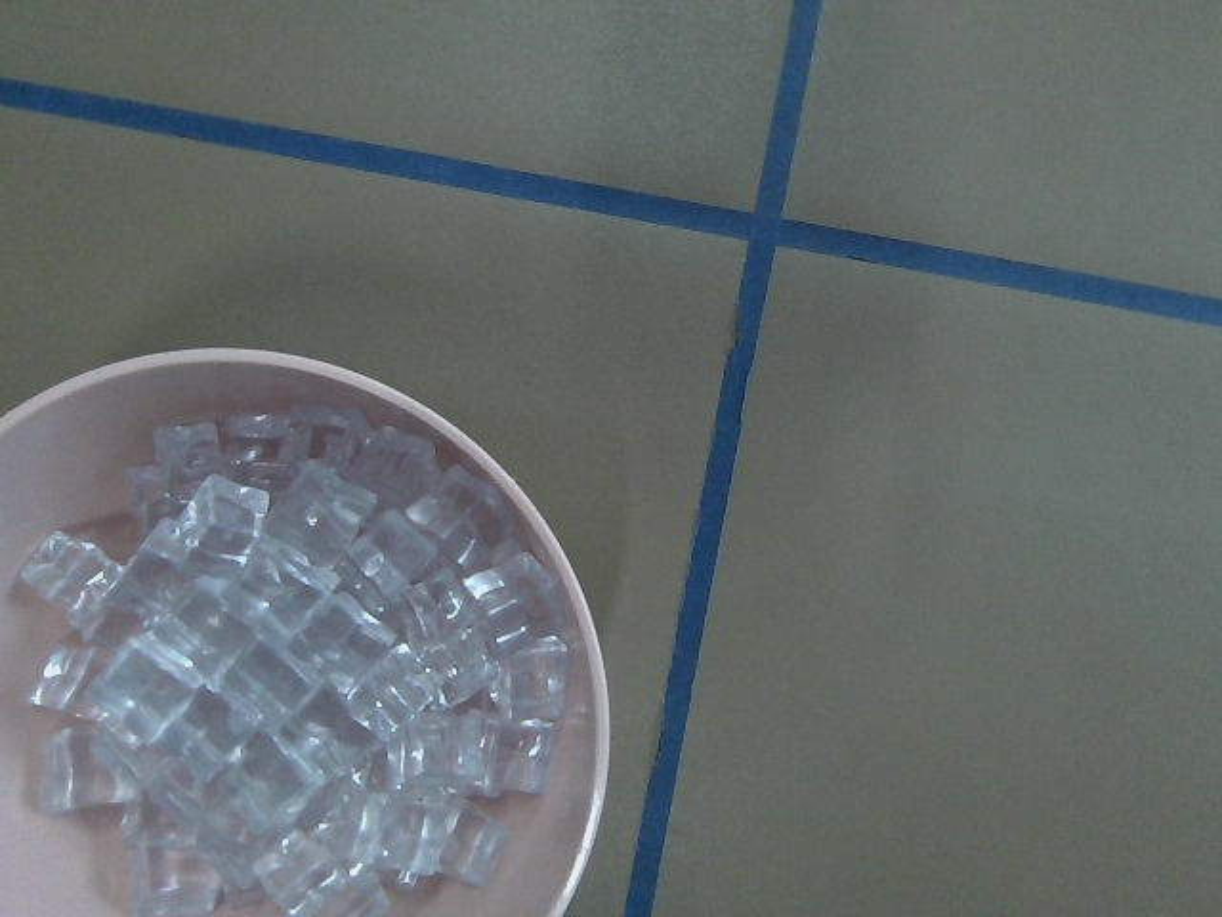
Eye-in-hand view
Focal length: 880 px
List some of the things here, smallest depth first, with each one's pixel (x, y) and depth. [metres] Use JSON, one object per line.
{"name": "pink bowl", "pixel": [65, 451], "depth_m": 0.254}
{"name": "clear plastic cube", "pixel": [138, 694], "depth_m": 0.262}
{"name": "clear plastic cube", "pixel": [199, 633], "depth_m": 0.267}
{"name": "clear plastic cube", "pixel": [275, 684], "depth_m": 0.268}
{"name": "clear plastic cube", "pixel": [277, 591], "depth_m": 0.268}
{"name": "clear plastic cube", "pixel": [319, 514], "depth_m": 0.270}
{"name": "clear plastic cube", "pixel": [344, 642], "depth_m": 0.270}
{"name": "clear plastic cube", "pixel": [400, 467], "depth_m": 0.271}
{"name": "clear plastic cube", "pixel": [464, 512], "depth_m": 0.271}
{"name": "clear plastic cube", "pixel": [222, 518], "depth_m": 0.273}
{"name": "clear plastic cube", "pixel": [400, 686], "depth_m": 0.273}
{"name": "clear plastic cube", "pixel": [520, 600], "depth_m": 0.273}
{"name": "clear plastic cube", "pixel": [296, 864], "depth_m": 0.274}
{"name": "clear plastic cube", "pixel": [529, 682], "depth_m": 0.278}
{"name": "clear plastic cube", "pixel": [189, 453], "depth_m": 0.278}
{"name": "clear plastic cube", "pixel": [67, 572], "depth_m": 0.279}
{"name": "clear plastic cube", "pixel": [472, 849], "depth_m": 0.280}
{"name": "clear plastic cube", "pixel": [75, 776], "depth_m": 0.281}
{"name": "clear plastic cube", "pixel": [65, 677], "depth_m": 0.285}

